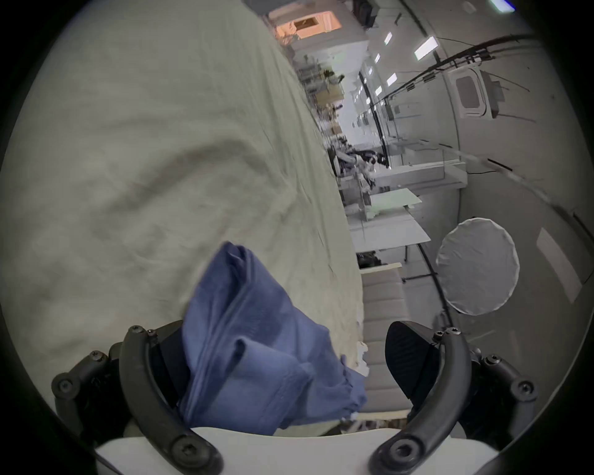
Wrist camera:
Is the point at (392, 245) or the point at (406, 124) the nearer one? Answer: point at (392, 245)
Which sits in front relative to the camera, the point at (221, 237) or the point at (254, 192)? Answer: point at (221, 237)
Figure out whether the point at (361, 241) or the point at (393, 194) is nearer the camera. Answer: point at (361, 241)
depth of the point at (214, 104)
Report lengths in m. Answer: 0.12
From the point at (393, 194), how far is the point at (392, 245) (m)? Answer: 2.13
